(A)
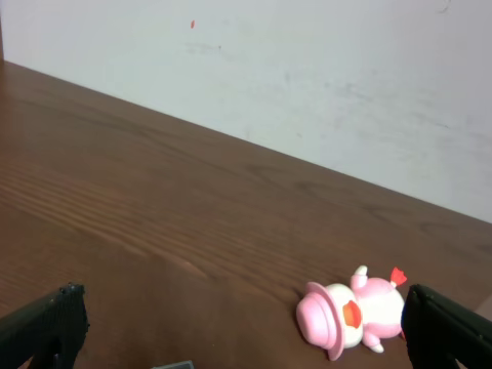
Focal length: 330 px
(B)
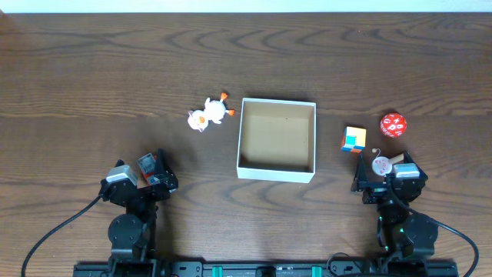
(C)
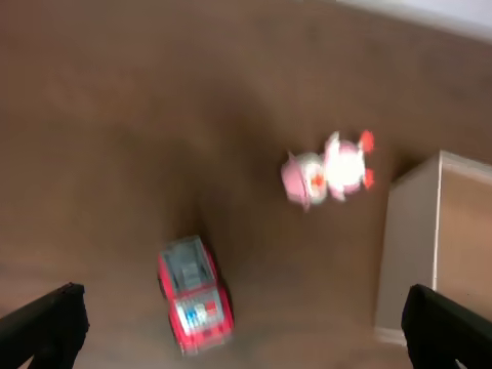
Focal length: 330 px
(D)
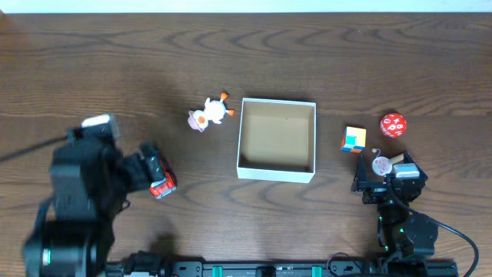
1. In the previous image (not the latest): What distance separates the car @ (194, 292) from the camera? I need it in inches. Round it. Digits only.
12
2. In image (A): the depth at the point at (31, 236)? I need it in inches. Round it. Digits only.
12
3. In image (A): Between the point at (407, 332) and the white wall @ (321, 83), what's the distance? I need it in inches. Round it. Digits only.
20
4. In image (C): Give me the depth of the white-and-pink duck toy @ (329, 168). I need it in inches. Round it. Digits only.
16
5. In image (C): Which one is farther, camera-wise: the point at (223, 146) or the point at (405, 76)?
point at (405, 76)
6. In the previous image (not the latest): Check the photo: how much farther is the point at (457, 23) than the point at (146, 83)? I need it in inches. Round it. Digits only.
5
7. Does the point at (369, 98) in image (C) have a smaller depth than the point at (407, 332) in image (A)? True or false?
false
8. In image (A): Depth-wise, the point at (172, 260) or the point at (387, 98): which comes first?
point at (172, 260)
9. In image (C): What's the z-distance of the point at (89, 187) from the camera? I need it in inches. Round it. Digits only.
15
